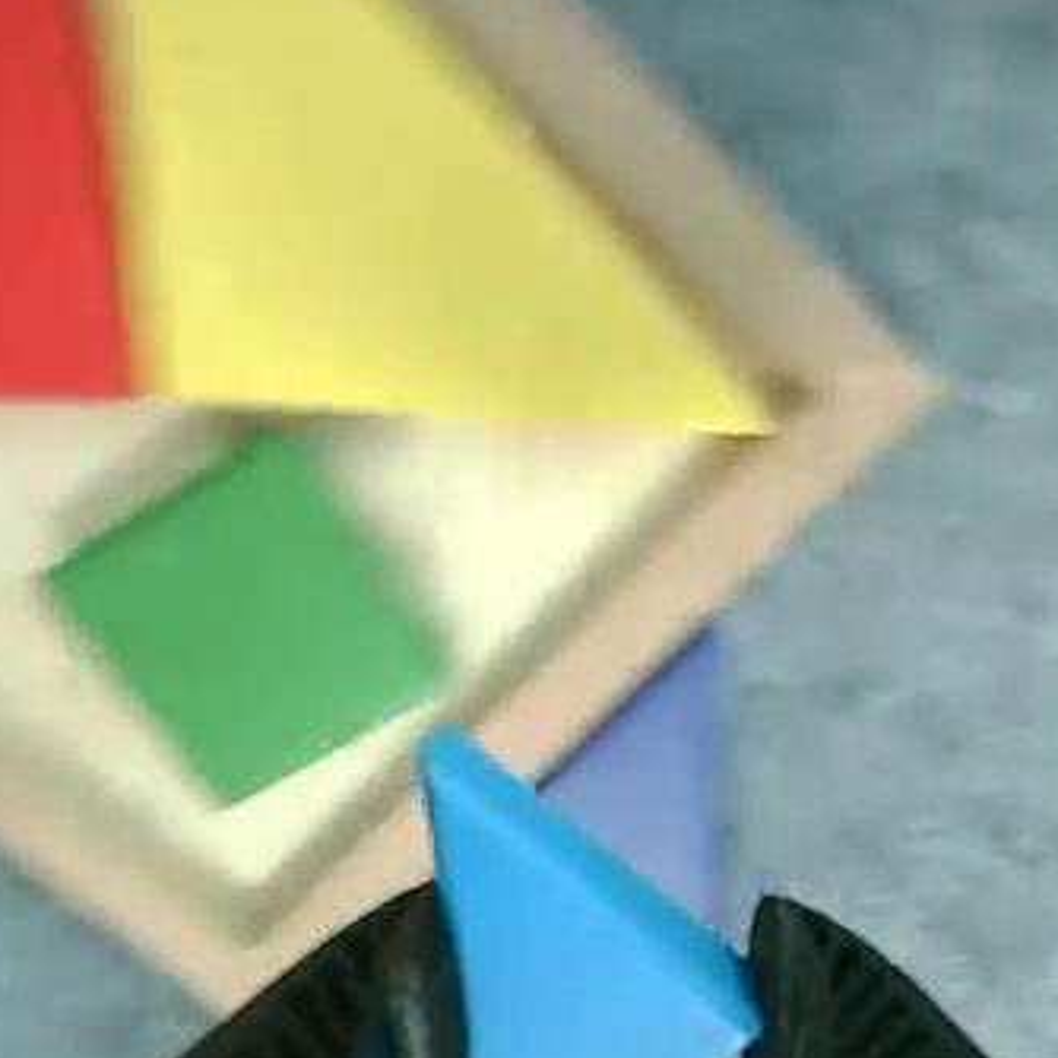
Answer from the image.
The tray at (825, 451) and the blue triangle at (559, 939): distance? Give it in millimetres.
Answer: 71mm
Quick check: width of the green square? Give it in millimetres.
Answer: 35mm
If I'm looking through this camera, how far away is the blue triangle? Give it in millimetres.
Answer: 115mm
